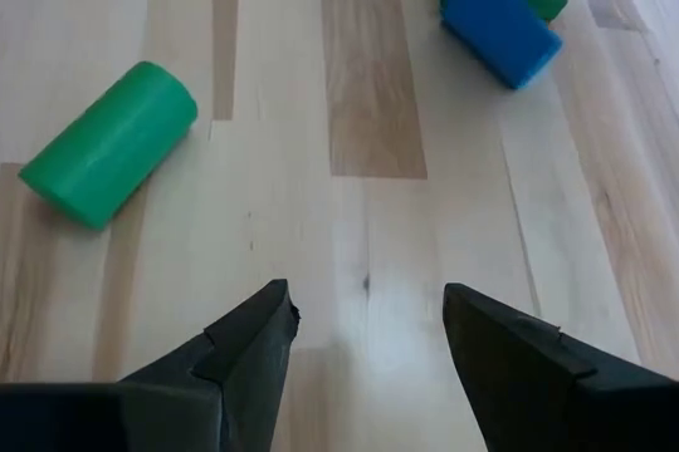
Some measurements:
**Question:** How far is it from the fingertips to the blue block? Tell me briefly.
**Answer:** About 16.6cm.

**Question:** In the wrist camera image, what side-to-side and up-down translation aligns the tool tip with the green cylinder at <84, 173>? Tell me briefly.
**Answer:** 9.4cm to the left and 2.5cm up to line up with the green cylinder at <84, 173>.

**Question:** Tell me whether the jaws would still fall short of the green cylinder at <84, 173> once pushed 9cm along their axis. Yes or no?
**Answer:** No

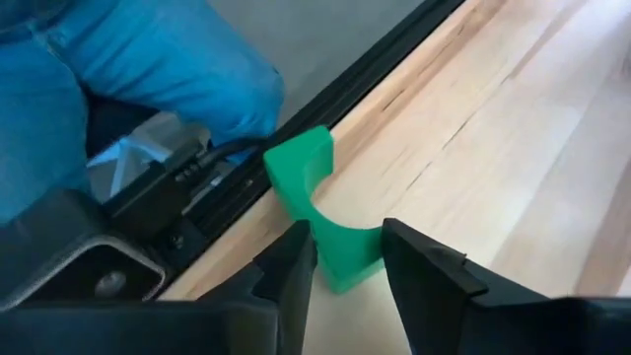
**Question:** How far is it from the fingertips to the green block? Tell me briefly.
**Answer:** About 3.6cm.

